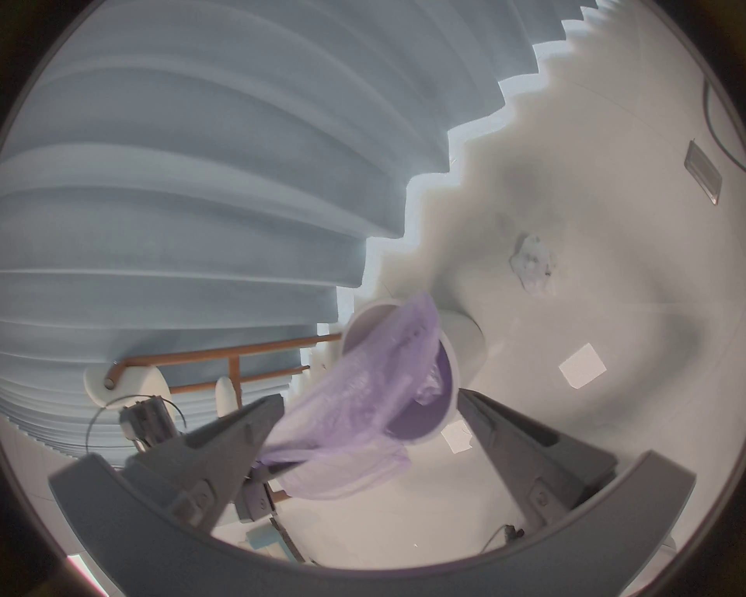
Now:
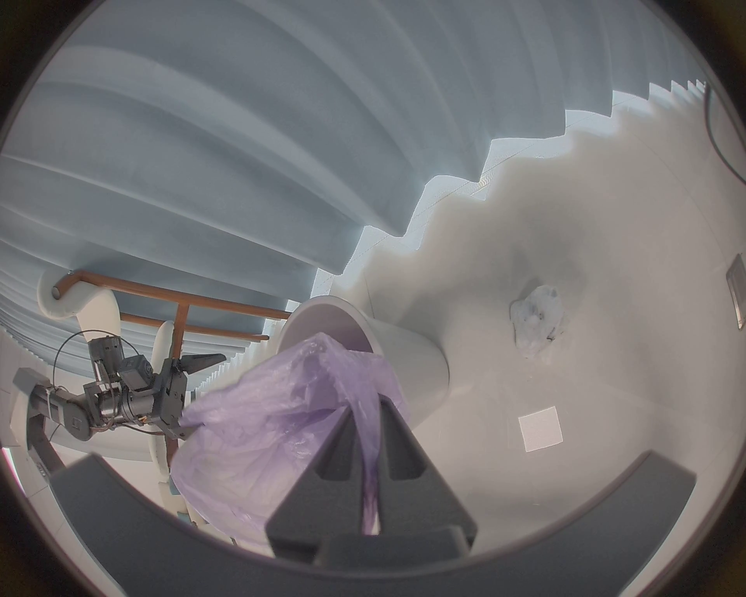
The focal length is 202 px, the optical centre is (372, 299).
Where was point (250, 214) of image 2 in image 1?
[274, 260]
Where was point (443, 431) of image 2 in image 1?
[494, 383]
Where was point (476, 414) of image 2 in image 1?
[516, 358]
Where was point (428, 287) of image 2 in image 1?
[439, 270]
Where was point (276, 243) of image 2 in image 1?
[302, 277]
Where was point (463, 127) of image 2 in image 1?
[424, 133]
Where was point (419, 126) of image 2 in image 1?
[388, 144]
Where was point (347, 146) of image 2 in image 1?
[339, 180]
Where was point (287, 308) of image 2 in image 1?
[319, 332]
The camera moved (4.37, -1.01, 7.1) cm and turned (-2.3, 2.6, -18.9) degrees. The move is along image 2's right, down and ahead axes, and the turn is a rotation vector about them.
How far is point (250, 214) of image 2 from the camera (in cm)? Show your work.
Match in image 1: (274, 260)
Lens distortion: too large to triangulate
Depth ≈ 35.3 cm
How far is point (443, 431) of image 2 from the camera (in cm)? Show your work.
Match in image 1: (494, 383)
Lens distortion: too large to triangulate
Depth ≈ 34.0 cm
